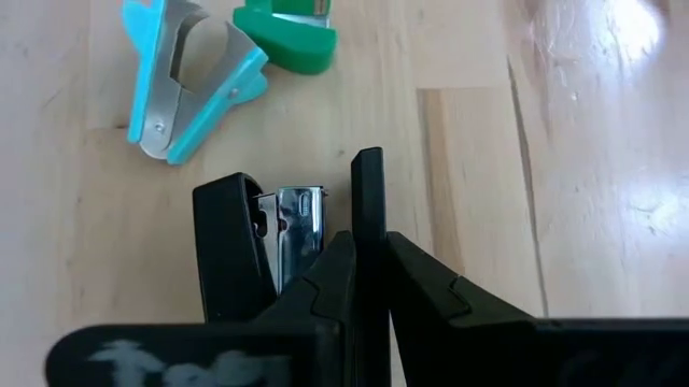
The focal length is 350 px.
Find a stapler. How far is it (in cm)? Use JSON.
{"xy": [285, 25], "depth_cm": 12.9}
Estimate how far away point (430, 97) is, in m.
0.149
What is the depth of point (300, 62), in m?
0.136
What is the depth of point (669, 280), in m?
0.149
